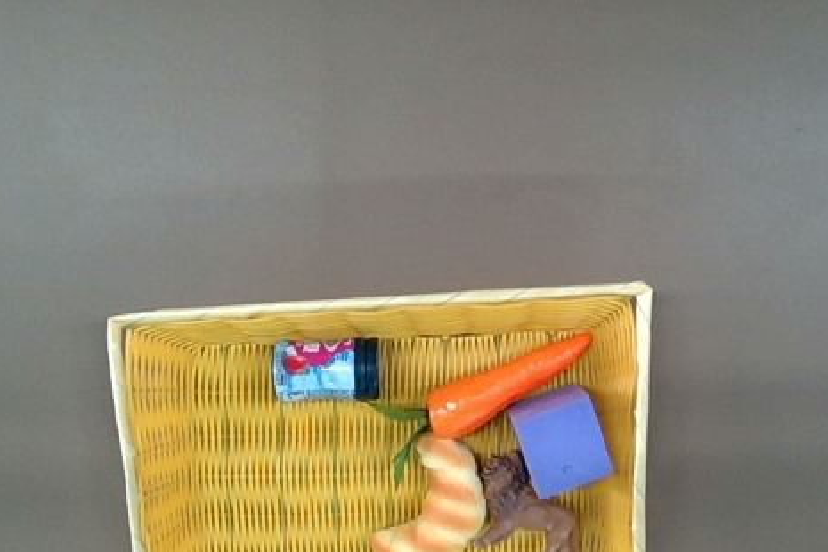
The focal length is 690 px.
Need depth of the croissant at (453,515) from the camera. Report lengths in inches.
21.1
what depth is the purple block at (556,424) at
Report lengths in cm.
51.4
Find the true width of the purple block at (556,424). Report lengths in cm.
6.0
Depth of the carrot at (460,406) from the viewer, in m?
0.521
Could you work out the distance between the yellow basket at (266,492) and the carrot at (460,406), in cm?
18.2
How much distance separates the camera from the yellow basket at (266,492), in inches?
22.3
